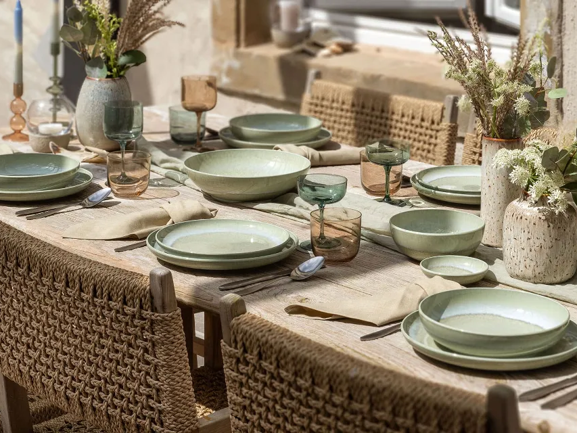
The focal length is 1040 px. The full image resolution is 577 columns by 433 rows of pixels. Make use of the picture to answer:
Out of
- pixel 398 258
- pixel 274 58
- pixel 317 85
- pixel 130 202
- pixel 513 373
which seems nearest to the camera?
pixel 513 373

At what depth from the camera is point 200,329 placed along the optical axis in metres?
3.77

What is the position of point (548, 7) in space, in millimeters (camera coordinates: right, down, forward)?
(804, -648, 3212)

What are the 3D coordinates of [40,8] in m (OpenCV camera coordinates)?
(-1.10, -0.93, 4.63)

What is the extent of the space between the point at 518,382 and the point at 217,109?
3.14 meters

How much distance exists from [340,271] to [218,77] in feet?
8.43

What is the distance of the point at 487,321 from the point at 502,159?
339 millimetres

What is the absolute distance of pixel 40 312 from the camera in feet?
5.54

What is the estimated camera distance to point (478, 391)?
137 cm

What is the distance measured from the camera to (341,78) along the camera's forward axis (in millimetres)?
3823

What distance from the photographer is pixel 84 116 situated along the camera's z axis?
269cm

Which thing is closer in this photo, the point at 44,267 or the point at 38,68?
the point at 44,267

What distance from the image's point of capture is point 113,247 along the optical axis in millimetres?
1963

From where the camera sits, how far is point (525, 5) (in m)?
3.27

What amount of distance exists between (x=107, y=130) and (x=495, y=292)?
1.22 metres

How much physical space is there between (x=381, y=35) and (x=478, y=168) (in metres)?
1.81

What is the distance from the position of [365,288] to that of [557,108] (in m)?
1.70

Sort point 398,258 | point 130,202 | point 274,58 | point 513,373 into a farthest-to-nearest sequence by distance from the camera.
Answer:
point 274,58 > point 130,202 > point 398,258 > point 513,373

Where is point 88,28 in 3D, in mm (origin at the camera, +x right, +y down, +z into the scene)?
(-502, -474, 2616)

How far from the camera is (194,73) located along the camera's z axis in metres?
4.40

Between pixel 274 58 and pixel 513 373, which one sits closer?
pixel 513 373

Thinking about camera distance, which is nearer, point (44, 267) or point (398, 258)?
point (44, 267)

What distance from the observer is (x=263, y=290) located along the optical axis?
5.67 feet
